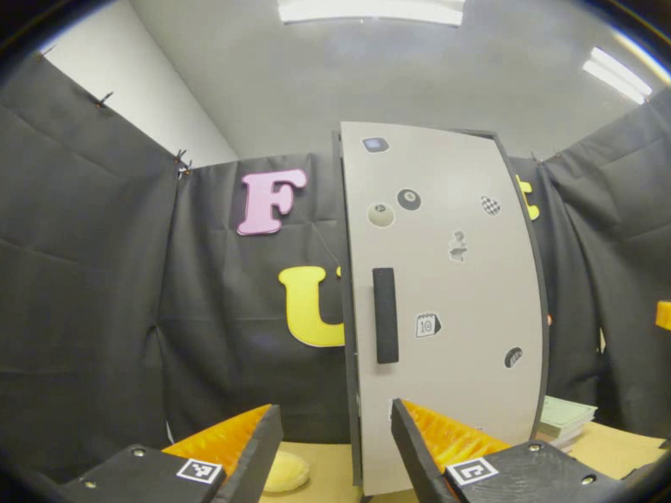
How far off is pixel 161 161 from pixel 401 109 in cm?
199.8

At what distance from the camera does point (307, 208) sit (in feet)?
3.600

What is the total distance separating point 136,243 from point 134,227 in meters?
0.072

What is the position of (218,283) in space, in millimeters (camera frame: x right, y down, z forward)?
(-435, 130, 948)

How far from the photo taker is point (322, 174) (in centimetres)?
117.1

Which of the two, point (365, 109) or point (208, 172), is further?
point (365, 109)

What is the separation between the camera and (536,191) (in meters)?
0.907

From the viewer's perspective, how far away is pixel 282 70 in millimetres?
1679

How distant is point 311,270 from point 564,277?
0.951 m

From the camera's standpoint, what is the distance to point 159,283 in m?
0.898

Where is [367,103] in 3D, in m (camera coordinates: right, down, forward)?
(0.274, -1.466, 2.060)

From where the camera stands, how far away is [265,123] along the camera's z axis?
224.6 cm

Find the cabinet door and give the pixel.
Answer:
[449, 299]

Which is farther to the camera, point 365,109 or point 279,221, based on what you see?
point 365,109

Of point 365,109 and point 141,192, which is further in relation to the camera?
point 365,109

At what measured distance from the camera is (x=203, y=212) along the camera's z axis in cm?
106.9

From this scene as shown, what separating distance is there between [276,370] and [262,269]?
0.413 meters

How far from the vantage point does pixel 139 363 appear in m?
0.686
